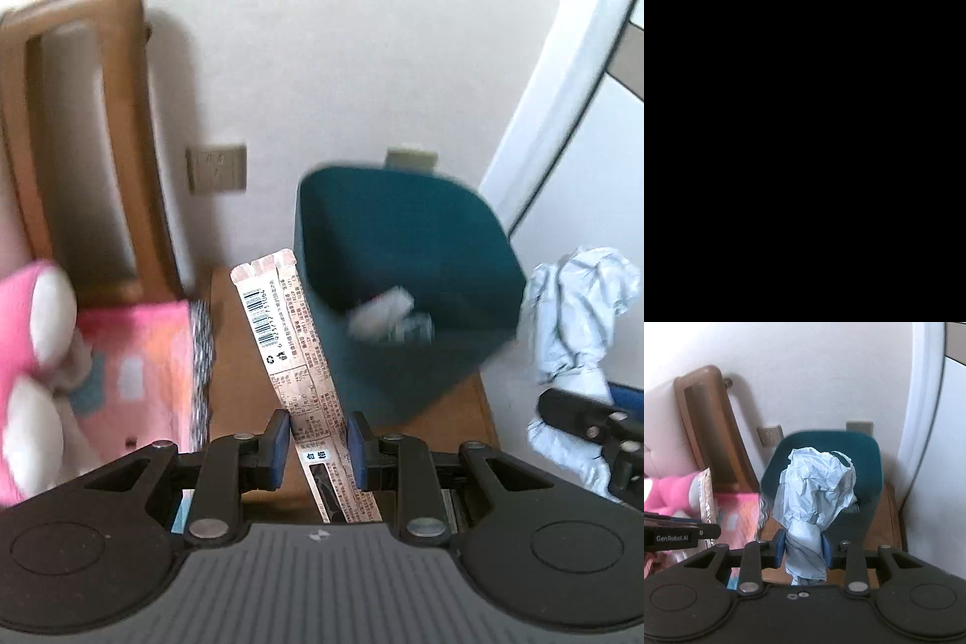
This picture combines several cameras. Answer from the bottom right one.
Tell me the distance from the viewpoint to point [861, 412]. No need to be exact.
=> 0.51 meters
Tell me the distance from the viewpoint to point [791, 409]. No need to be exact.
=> 0.54 meters
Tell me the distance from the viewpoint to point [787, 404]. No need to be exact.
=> 0.53 meters
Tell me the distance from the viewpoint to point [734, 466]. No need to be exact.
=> 0.58 meters
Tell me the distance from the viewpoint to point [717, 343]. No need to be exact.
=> 0.38 meters
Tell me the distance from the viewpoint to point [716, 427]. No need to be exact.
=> 0.51 meters
